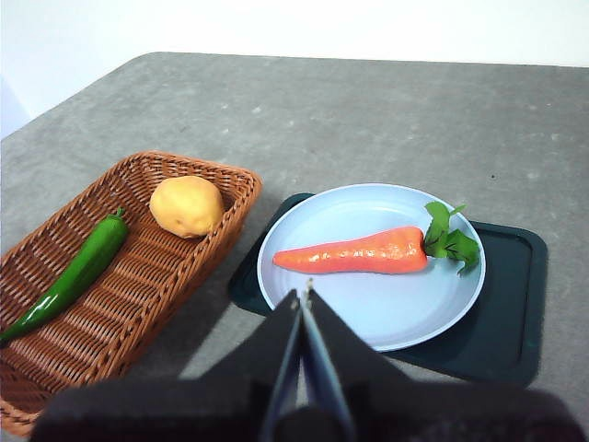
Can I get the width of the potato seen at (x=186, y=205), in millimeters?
approximately 75 millimeters
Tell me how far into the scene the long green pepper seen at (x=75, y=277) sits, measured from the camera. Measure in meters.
approximately 0.40 meters
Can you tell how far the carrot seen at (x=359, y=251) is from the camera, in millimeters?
approximately 370 millimeters
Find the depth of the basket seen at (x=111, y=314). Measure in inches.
approximately 15 inches
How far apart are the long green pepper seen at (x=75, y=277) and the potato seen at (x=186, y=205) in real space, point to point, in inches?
approximately 5 inches
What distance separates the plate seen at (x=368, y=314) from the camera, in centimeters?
approximately 35 centimeters
